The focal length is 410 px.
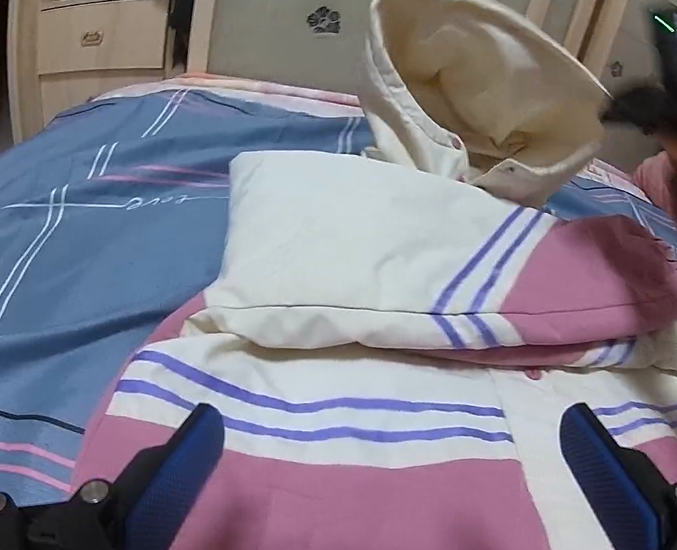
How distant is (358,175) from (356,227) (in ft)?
0.237

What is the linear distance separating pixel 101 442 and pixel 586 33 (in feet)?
4.108

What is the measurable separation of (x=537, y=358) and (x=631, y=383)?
0.348 ft

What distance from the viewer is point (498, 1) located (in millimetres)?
775

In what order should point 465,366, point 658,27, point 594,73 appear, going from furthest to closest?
point 594,73 > point 465,366 > point 658,27

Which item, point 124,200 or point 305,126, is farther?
point 305,126

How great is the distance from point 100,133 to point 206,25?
498 millimetres

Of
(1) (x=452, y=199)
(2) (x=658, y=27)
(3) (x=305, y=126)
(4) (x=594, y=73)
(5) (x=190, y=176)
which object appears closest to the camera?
(2) (x=658, y=27)

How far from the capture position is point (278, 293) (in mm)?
251

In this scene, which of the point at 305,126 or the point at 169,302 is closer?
the point at 169,302

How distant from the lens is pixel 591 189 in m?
0.706

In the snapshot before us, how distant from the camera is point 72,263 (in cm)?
28.9

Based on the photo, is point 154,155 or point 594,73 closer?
point 154,155

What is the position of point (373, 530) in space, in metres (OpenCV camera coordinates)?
(0.013, 0.122, 0.169)

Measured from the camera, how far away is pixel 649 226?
2.076ft

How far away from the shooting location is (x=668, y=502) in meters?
0.053

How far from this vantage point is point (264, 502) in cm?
17.2

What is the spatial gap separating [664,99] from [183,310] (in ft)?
1.062

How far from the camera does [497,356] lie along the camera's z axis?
28.1cm

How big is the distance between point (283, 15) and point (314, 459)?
93.1 cm

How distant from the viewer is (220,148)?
1.559ft

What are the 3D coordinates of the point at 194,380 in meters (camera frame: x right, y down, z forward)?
(-0.081, 0.057, 0.212)

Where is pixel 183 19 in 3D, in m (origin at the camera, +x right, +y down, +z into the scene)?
(-0.403, -0.627, 0.823)
